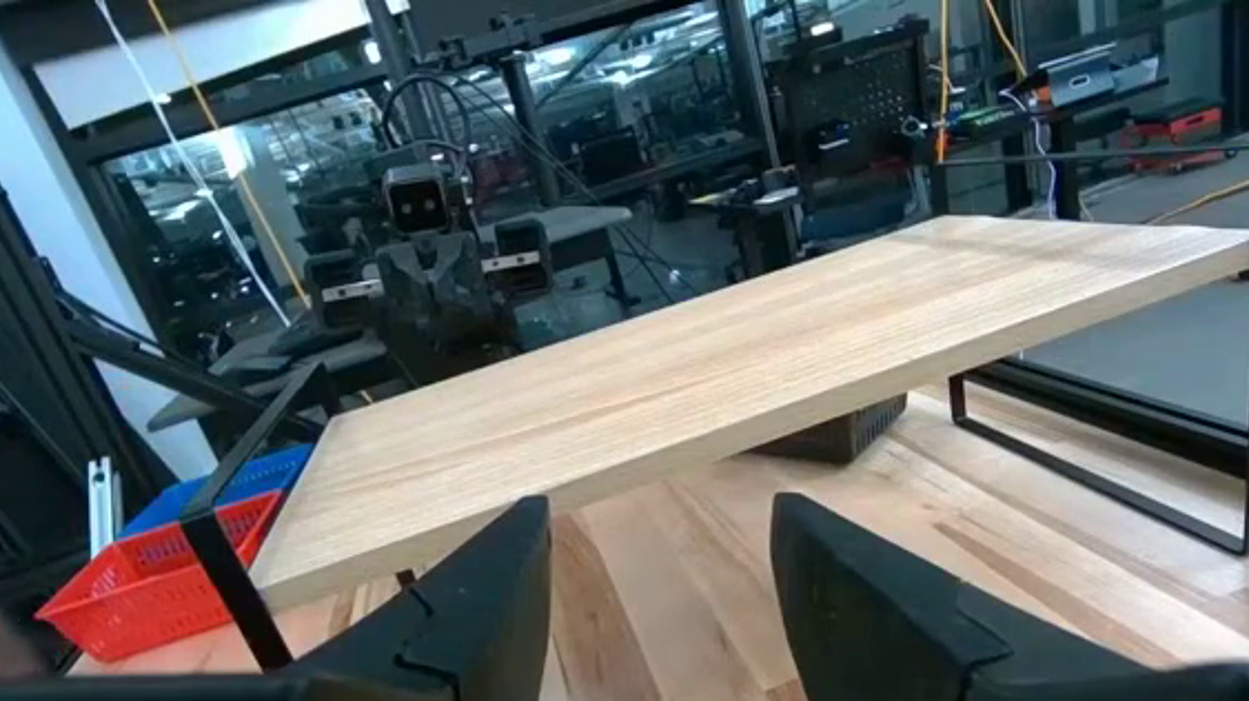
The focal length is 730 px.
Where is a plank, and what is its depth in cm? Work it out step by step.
Position in the image: (624, 407)
Edges: (275, 524), (1147, 228)
Size in pixels = √((1147 − 275)² + (524 − 228)²) = 921 px
True size ≈ 40.3 cm
Distance from the camera = focal length × true size ÷ size in pixels = 730 × 40.3 ÷ 921 = 31.9 cm
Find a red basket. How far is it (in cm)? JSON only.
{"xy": [136, 602], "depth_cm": 54.1}
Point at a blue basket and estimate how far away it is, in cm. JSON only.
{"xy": [156, 517], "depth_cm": 70.1}
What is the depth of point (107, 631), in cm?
54.8
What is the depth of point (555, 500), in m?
0.253
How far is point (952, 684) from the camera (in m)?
0.062
